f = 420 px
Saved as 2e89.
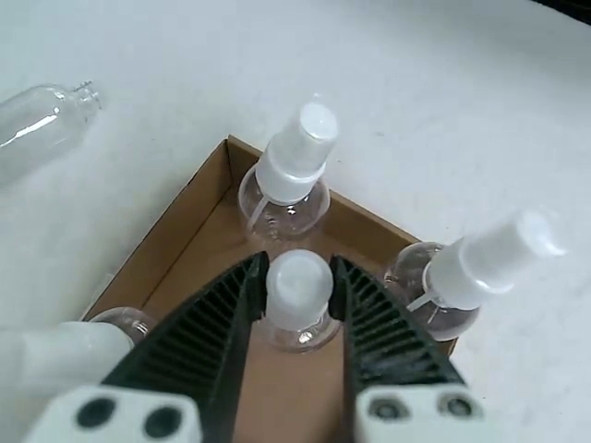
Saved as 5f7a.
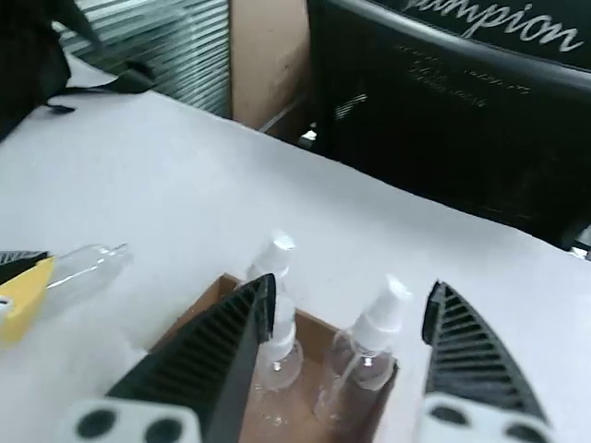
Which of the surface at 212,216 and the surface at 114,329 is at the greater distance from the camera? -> The surface at 212,216
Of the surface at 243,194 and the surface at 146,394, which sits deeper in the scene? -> The surface at 243,194
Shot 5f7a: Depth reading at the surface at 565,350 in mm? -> 374 mm
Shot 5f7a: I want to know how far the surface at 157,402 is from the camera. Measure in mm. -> 79 mm
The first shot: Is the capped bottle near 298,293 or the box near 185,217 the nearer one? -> The capped bottle
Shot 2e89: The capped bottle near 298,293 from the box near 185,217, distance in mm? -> 127 mm
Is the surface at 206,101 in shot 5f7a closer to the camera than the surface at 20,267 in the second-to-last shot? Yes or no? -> No
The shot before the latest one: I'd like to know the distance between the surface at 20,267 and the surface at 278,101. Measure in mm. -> 197 mm
